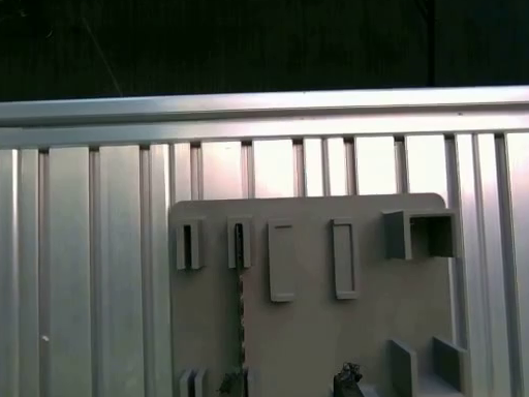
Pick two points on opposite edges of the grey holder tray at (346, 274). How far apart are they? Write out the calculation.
True size ≈ 20.6 cm
Edge pixels: (173, 330), (450, 321)
Apparent size = √((450 - 173)² + (330 - 321)²) = 277 px
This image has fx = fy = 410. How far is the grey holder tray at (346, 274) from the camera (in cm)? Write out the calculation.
Depth = focal length · true size / apparent size = 410 · 20.6 / 277 = 30.5 cm
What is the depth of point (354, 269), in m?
0.295
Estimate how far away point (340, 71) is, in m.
1.113
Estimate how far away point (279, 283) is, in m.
0.295
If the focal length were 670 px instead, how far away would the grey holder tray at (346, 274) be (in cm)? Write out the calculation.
Depth = focal length · true size / apparent size = 670 · 20.6 / 277 = 49.8 cm
